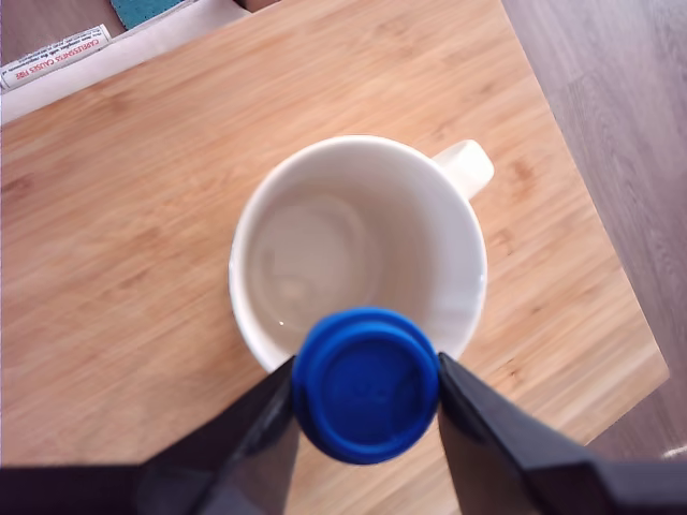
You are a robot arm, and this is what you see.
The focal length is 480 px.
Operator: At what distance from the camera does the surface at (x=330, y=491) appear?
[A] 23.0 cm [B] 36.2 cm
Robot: [A]
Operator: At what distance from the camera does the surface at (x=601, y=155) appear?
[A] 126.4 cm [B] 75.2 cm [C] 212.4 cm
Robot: [A]
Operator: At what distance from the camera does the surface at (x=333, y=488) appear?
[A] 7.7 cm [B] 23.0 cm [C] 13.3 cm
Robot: [B]
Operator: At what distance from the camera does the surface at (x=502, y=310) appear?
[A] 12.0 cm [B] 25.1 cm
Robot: [B]
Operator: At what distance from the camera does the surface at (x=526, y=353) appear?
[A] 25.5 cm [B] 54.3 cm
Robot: [A]
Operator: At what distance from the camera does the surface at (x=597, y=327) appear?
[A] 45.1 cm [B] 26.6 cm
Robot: [B]
